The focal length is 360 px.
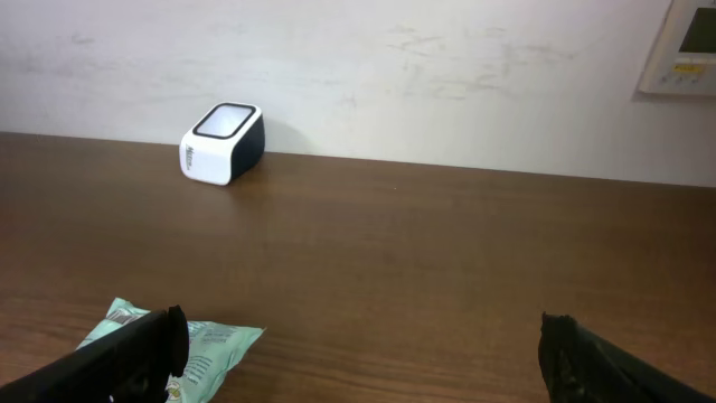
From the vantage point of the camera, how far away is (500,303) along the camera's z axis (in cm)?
34.1

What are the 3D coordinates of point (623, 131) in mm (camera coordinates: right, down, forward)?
(410, -105, 549)

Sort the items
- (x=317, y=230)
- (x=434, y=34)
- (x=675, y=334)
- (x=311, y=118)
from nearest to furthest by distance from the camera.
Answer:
(x=675, y=334), (x=317, y=230), (x=434, y=34), (x=311, y=118)

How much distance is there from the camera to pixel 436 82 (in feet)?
1.825

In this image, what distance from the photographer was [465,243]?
1.392 feet

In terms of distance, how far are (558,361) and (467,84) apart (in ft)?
1.729

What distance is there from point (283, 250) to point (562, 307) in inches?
11.23

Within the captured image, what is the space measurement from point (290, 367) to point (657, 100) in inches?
24.00

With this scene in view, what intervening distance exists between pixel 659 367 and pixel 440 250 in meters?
0.207

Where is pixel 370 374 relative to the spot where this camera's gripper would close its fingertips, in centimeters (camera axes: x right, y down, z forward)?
(1.2, 9.6, 17.7)

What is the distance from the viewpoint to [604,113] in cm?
54.0

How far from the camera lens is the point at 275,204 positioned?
0.491 metres

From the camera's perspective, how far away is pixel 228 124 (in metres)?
0.546

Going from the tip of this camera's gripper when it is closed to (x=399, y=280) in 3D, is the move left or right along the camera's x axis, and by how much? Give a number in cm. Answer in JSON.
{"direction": "right", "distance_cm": 4.6}

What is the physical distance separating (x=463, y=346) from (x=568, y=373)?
234 mm

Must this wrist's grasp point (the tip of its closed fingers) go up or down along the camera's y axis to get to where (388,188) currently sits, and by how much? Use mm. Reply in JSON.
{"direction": "up", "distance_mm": 52}

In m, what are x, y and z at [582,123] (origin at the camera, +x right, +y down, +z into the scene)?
(0.349, -0.117, 0.552)

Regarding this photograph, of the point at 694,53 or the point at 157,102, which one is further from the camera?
the point at 157,102

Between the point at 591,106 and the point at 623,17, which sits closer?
the point at 623,17

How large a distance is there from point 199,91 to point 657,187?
76.3cm

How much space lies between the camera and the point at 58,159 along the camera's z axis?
23.62 inches

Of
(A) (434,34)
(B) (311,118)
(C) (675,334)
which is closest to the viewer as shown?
(C) (675,334)

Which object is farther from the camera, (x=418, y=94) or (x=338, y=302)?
(x=418, y=94)

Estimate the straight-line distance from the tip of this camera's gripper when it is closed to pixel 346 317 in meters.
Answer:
0.236

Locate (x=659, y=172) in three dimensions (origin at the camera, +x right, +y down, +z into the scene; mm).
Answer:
(484, -43, 571)

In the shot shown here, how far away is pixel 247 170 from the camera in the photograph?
1.900ft

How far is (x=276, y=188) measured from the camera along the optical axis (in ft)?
1.741
